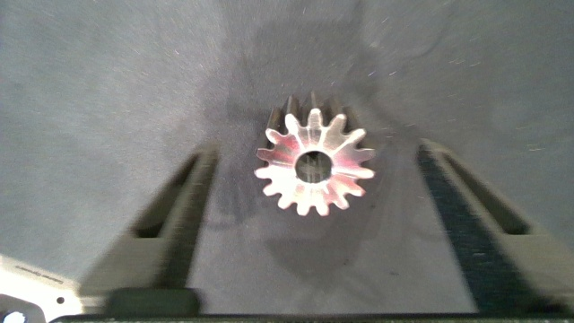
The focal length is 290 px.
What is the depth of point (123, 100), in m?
0.14
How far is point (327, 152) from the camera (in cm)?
11.4
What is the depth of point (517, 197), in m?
0.16
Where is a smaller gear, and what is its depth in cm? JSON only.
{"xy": [314, 170], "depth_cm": 12.4}
